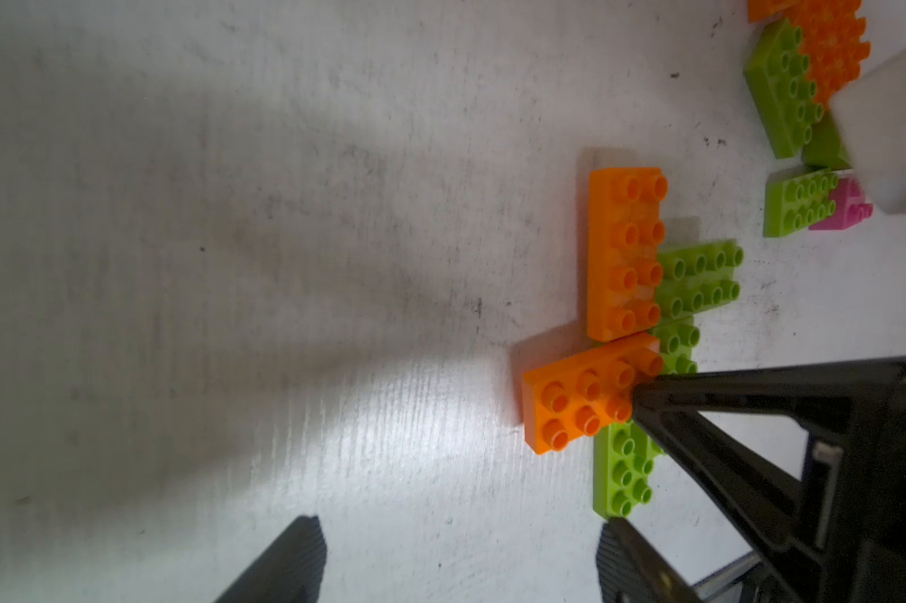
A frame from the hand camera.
Question: How far does the lime-green studded plastic brick at pixel (776, 70) lie from the point of view of this shot? Report lengths in millimeters. No need to be exact. Number only.
Answer: 195

Question: Compute the x-y correction (end-effector frame, no approach) needed to point the gripper at the green brick at pixel (697, 288). Report lengths in millimeters. No need to be exact.
Answer: 113 to the right and 19 up

Question: What's the depth to the small pink brick at pixel (852, 202)? Report lengths in millimeters. No need to be exact. Number only.
Answer: 251

